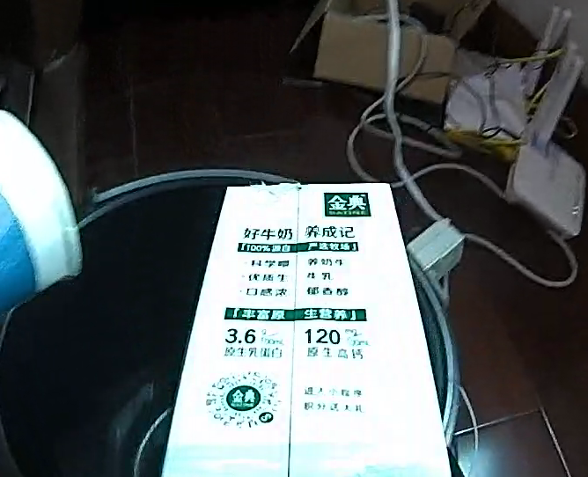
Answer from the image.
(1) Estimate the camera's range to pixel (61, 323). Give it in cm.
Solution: 30.9cm.
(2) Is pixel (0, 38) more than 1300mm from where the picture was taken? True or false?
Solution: False.
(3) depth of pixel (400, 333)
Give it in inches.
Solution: 4.5in.
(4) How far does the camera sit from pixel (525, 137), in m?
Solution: 0.683m.
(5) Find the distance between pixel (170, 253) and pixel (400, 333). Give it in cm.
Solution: 25.7cm.
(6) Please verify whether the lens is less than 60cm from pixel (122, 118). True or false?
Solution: False.
